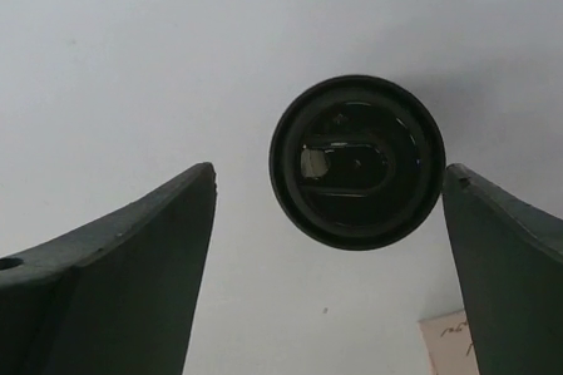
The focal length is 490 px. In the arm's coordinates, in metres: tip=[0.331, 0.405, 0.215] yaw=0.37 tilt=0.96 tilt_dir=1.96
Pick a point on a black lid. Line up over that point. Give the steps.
Black lid: pixel (357, 156)
Going straight down, the gripper lands at: (336, 164)
Gap right in the picture ≈ 0.010 m
Gap up in the picture ≈ 0.004 m
Picture right, in the arm's axes = (cos(yaw), sin(yaw)) = (cos(0.37), sin(0.37)) = (0.932, 0.362)
Picture up, in the arm's axes = (-sin(yaw), cos(yaw)) = (-0.362, 0.932)
Move = gap right · picture right + gap up · picture up = 0.010 · (0.932, 0.362) + 0.004 · (-0.362, 0.932) = (0.008, 0.007) m
Goal = tip + move = (0.331, 0.405) + (0.008, 0.007) = (0.339, 0.412) m
Distance to move = √(0.008² + 0.007²) = 0.011 m
Already lined up (within 0.02 m)? 0.011 < 0.02, so yes
